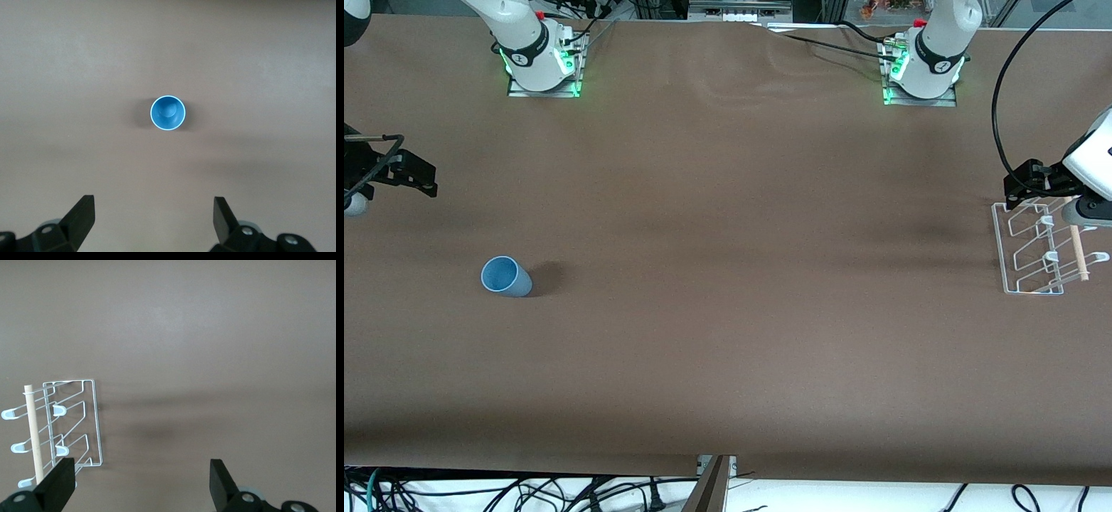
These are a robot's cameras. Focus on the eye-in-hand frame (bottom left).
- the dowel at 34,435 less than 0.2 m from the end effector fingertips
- no
